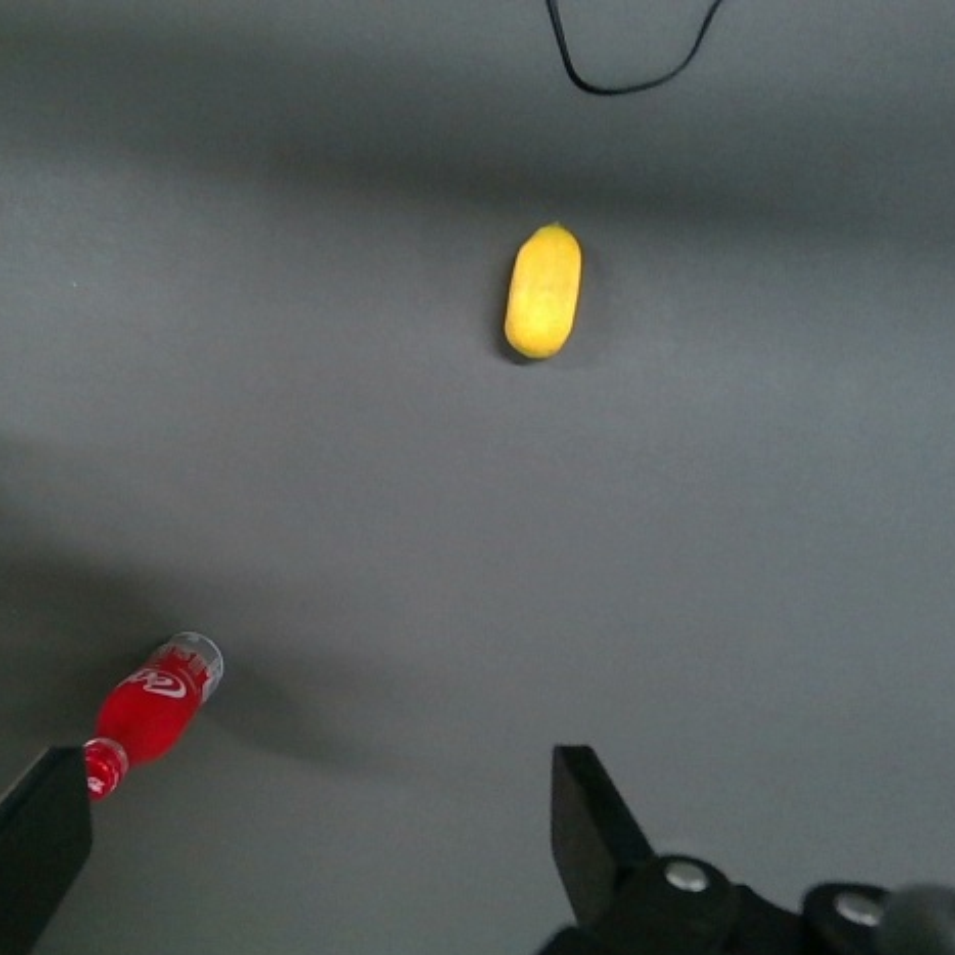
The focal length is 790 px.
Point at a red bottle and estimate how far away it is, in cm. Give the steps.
Location: (150, 710)
Edge pixels: (118, 685), (174, 741)
Span in pixels = √((174 − 118)² + (741 − 685)²) = 79 px
True span ≈ 5.1 cm
Distance from the camera = focal length × true span ÷ span in pixels = 790 × 5.1 ÷ 79 = 51.0 cm
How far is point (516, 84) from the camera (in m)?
0.55
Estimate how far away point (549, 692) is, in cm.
60.1
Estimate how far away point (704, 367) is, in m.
0.57
